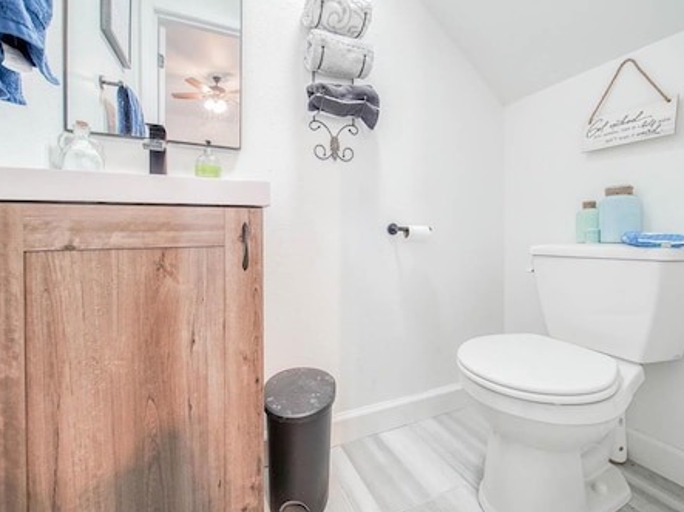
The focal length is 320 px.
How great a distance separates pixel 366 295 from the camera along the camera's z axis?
4.30 ft

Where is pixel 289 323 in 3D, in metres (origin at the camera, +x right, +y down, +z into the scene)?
(-0.20, 0.25, 1.18)

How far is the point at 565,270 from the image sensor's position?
1142mm

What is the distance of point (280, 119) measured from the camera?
3.74ft

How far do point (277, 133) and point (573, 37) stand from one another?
1.17 m

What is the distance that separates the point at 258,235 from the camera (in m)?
0.67

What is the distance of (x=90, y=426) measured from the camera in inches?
21.1

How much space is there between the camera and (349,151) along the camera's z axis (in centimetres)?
125

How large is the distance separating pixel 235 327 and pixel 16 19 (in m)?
0.59

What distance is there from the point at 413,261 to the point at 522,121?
0.87 m

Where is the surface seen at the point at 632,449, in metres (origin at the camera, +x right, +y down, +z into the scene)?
(1.04, 0.69, 1.21)

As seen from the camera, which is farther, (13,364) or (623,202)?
(623,202)

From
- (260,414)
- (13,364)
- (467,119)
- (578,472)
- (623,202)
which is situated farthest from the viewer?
(467,119)

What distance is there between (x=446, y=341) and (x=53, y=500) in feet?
4.52

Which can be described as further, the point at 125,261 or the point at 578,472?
the point at 578,472

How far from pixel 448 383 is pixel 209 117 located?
149cm

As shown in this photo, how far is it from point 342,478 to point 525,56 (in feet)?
5.92

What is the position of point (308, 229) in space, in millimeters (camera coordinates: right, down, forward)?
(-136, -106, 1195)

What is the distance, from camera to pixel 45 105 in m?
0.77

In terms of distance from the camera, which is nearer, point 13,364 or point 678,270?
point 13,364

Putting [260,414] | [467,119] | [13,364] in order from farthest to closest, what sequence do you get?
[467,119] → [260,414] → [13,364]

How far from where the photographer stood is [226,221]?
25.1 inches

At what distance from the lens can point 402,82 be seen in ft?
4.42
